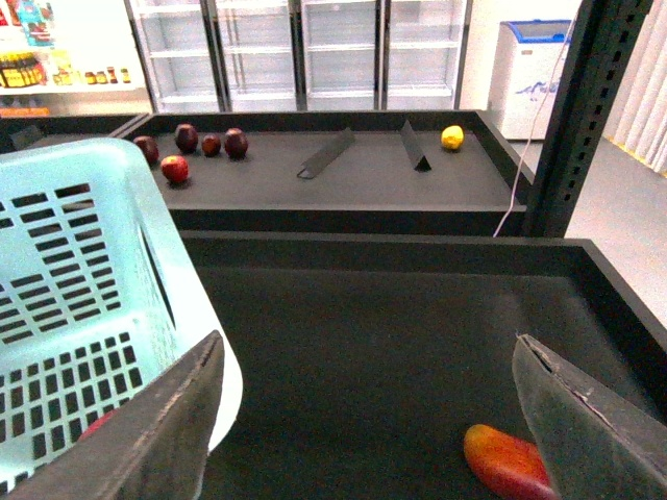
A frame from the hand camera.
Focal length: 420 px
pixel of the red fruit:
x=174, y=168
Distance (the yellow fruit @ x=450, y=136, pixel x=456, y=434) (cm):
97.5
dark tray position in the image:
x=375, y=333
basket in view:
True
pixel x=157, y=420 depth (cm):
6.8
